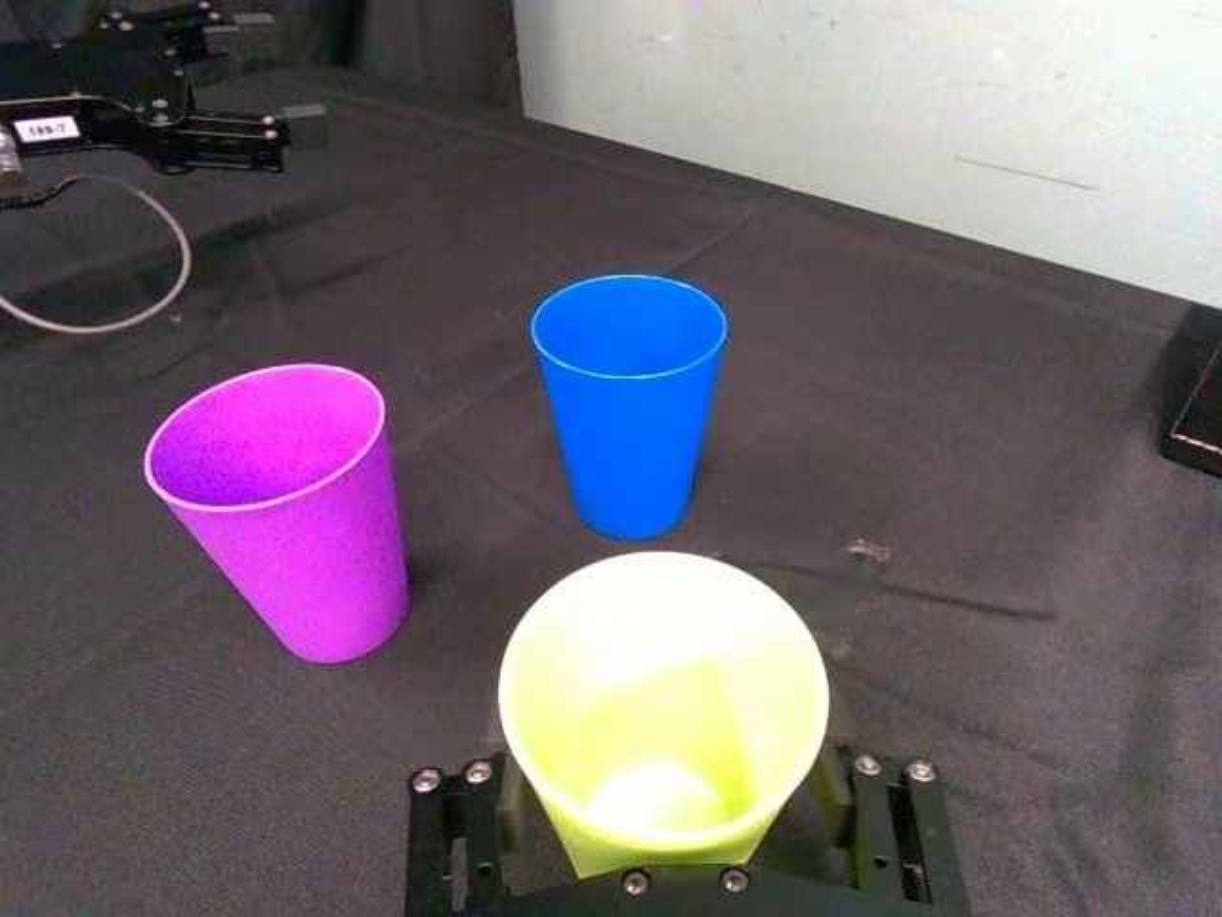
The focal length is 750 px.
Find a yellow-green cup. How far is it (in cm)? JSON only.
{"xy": [663, 688], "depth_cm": 18.0}
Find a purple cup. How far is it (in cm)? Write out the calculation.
Location: (270, 463)
Opposite edges: (218, 384), (406, 606)
Size in pixels = sqrt((406 - 218)^2 + (606 - 384)^2) = 291 px
True size: about 9.0 cm
Depth = focal length * true size / size in pixels = 750 * 9.0 / 291 = 23.2 cm
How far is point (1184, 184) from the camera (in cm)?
59.1
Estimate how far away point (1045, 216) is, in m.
0.668
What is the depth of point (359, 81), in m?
0.739
